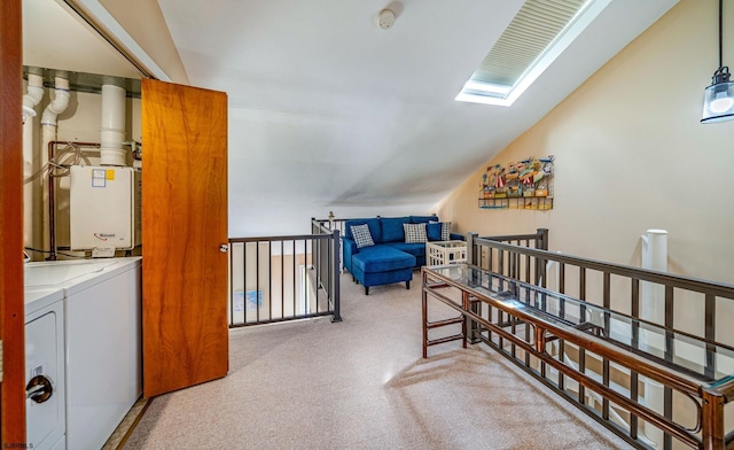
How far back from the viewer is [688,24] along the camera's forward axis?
93.6 inches

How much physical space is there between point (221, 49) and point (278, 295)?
4.61m

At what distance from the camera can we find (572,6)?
254 cm

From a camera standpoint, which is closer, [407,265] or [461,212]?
[407,265]

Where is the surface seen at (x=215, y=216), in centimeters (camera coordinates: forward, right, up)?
(194, -110, 6)

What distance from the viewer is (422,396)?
6.00 feet

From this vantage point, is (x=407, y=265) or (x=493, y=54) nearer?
(x=493, y=54)

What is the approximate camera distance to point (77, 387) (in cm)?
129

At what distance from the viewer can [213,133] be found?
6.28 ft

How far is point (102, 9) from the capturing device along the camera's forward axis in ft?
4.43

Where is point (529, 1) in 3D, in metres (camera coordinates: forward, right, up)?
(2.46, 1.49, 2.04)

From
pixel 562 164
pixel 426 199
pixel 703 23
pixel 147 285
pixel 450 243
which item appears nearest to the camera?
pixel 147 285

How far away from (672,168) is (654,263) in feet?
2.99

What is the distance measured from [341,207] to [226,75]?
3.27m

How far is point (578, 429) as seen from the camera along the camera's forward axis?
1570mm

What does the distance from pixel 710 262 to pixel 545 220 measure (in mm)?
1551

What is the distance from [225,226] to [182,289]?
51 cm

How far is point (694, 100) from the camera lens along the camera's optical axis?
2359mm

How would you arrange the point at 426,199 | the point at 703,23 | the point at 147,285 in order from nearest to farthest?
the point at 147,285, the point at 703,23, the point at 426,199

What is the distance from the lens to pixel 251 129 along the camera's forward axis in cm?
324

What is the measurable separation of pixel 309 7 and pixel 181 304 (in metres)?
2.35

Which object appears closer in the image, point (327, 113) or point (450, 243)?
point (327, 113)

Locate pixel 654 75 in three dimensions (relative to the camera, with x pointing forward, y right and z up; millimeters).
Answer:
(2613, 2793, 1455)
